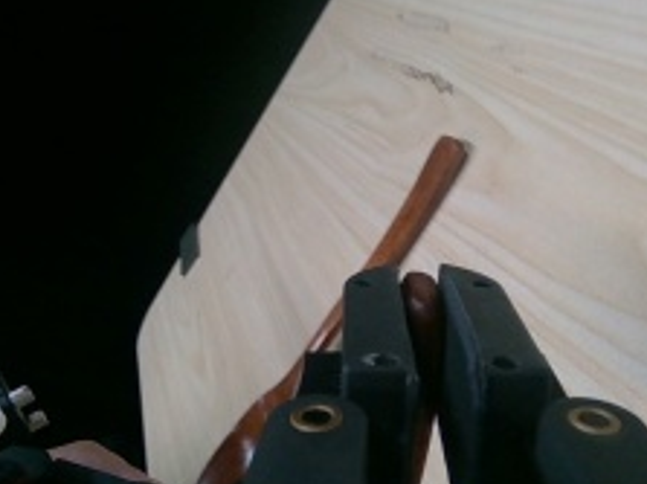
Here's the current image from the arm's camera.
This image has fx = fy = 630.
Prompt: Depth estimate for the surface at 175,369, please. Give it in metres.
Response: about 0.387m

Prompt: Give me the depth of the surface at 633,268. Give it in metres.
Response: about 0.155m

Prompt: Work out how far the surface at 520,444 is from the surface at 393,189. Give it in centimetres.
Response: about 19.9cm

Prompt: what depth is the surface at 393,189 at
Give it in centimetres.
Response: about 26.5cm

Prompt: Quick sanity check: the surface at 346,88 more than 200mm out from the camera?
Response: yes

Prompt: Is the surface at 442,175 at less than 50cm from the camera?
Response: yes

